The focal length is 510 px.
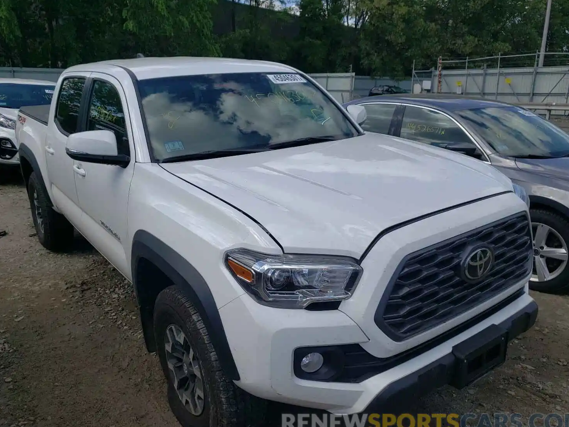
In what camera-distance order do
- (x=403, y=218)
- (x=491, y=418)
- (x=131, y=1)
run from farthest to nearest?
(x=131, y=1), (x=491, y=418), (x=403, y=218)

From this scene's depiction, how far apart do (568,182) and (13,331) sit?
447 centimetres

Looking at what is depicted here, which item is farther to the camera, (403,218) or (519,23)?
(519,23)

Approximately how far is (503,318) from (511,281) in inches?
7.7

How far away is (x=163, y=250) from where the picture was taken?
2481 millimetres

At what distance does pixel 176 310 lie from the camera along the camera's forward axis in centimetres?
240

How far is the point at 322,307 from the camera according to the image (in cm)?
203

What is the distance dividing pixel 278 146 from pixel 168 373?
57.7 inches

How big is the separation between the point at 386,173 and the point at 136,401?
1932mm

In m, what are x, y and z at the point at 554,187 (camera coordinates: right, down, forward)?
(2.20, -0.21, 4.16)

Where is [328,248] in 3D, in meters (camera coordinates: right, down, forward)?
(0.17, 0.14, 2.05)

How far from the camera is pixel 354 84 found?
36.9m

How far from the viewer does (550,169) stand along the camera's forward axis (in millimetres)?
4328

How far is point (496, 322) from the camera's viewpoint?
2.45m

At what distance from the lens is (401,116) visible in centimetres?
561

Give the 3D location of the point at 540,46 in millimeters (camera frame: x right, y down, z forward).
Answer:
(20682, -13513, 41303)

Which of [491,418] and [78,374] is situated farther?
[78,374]

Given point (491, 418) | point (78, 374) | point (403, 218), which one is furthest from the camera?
point (78, 374)

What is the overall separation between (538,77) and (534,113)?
21.3m

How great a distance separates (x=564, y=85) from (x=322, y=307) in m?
25.2

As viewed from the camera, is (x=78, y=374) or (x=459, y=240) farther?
(x=78, y=374)

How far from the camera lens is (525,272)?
2670mm

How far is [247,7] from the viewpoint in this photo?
36355 millimetres
